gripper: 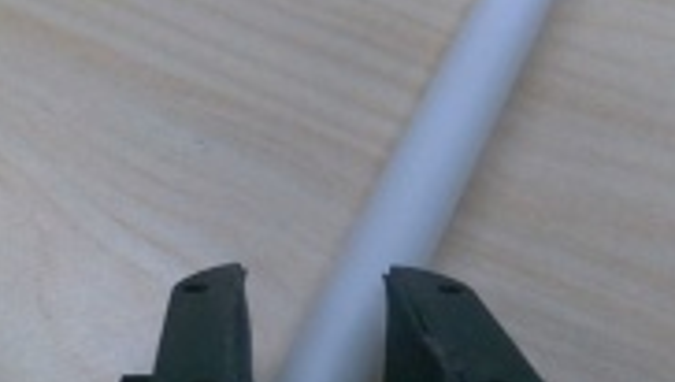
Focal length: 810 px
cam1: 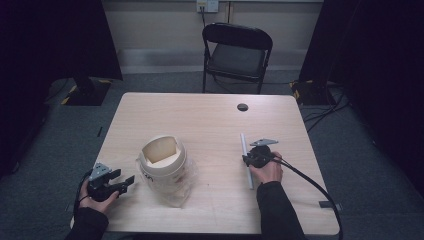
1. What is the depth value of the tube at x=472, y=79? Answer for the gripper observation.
Around 13.7 centimetres
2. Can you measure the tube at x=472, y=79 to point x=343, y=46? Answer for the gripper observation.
Around 2.5 centimetres
